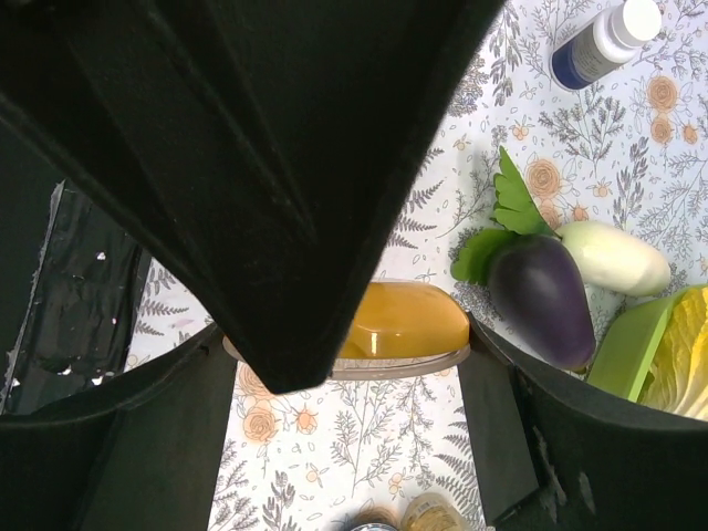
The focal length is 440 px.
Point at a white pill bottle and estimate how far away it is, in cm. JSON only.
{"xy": [613, 38], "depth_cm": 36.9}
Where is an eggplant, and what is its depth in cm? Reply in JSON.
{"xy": [534, 282], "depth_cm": 35.0}
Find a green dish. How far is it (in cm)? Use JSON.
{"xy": [627, 349], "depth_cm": 38.4}
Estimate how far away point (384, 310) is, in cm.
10.9
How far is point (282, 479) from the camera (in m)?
0.366
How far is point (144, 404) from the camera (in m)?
0.078
